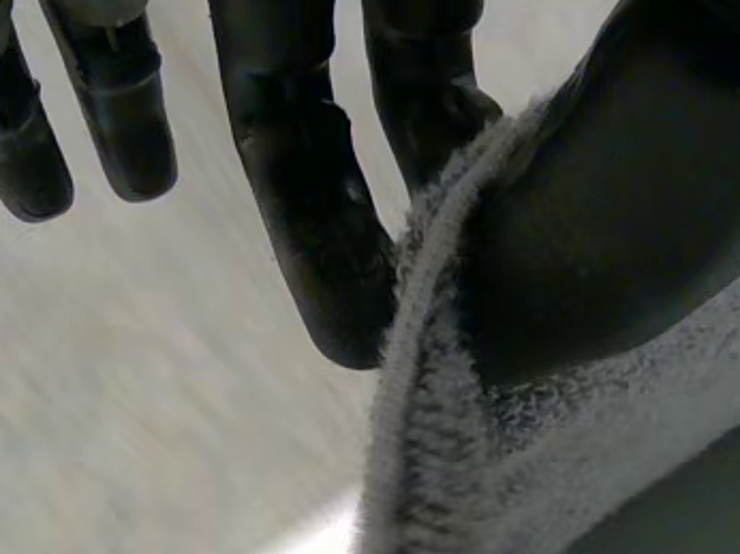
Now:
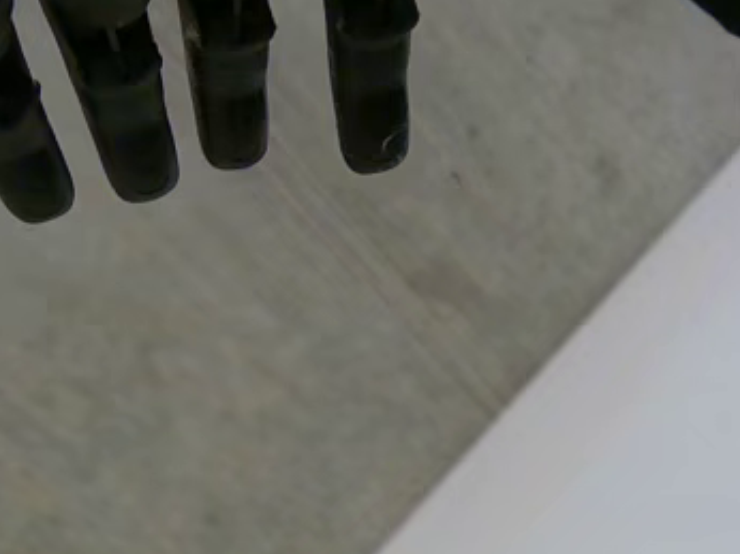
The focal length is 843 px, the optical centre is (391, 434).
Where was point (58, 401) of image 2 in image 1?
[7, 385]
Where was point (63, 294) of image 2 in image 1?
[29, 297]
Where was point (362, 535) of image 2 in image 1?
[243, 547]
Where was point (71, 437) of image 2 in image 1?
[11, 417]
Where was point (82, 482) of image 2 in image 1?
[12, 456]
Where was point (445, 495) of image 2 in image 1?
[319, 529]
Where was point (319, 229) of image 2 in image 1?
[263, 282]
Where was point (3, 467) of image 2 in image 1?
out of view
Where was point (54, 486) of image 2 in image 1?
out of view
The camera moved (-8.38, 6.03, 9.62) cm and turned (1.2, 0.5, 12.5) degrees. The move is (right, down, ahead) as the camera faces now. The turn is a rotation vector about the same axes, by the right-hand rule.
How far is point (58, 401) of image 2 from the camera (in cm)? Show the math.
Same point in image 1: (7, 385)
Lens distortion: small
With the camera's turn undone = (7, 385) rotated by (-1.2, -0.5, -12.5) degrees = (-1, 488)
Disparity in y = 488 - 401 = 87 px
Pixels from centre = 488 - 434 = 54 px
Depth = (focal length * move down - pixels from centre * move ahead) / disparity = (843 * 6.03 - 54 * 9.62) / 87 = (5083.29 - 519.48) / 87 = 4563.81 / 87 = 52.5 cm
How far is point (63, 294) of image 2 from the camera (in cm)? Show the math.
Same point in image 1: (29, 297)
Lens distortion: small
With the camera's turn undone = (29, 297) rotated by (-1.2, -0.5, -12.5) degrees = (2, 397)
Disparity in y = 397 - 294 = 103 px
Pixels from centre = 397 - 434 = -37 px
Depth = (focal length * move down - pixels from centre * move ahead) / disparity = (843 * 6.03 - (-37) * 9.62) / 103 = (5083.29 - (-355.94)) / 103 = 5439.23 / 103 = 52.8 cm
